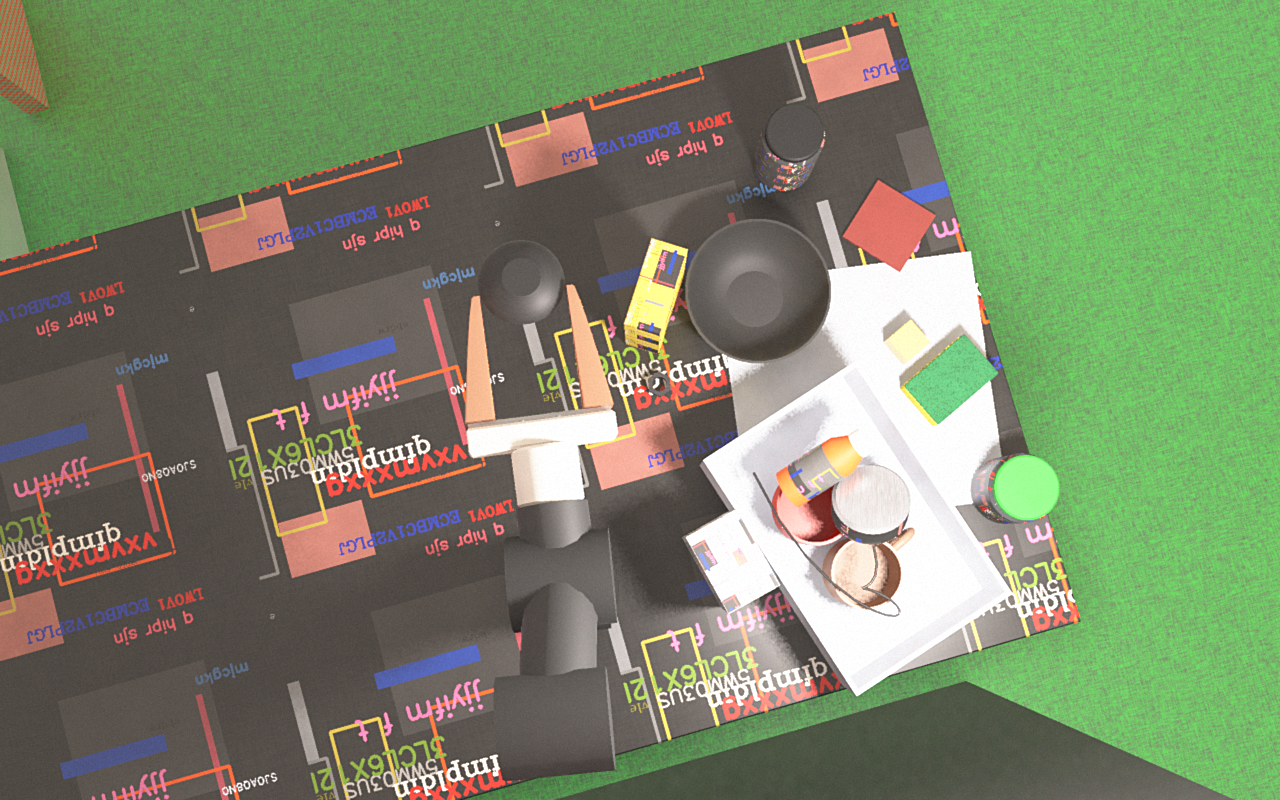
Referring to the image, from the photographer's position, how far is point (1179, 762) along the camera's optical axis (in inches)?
105.59

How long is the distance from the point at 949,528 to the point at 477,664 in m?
0.559

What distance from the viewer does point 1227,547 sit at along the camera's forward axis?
2.714 m

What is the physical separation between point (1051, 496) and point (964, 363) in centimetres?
18.9

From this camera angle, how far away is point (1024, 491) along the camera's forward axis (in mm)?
1692

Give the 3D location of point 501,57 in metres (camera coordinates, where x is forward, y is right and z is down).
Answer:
(2.791, -0.247, -0.611)

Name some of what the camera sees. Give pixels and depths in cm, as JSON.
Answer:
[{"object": "bowl", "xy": [758, 291], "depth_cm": 182.7}, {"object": "jar", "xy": [789, 147], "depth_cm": 169.8}]

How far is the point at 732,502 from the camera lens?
1.690 m

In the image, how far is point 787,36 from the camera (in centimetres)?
279.4

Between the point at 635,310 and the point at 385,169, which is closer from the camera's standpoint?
the point at 635,310

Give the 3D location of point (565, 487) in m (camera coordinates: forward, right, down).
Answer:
(1.429, -0.068, 0.080)

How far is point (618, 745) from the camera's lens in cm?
178.7

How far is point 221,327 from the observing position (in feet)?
6.001

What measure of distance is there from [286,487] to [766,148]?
67.2 cm

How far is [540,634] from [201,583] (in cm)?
60.5

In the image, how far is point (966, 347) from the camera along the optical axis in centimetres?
178.8

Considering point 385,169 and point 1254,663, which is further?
point 1254,663

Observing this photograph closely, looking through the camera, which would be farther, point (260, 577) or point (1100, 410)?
point (1100, 410)
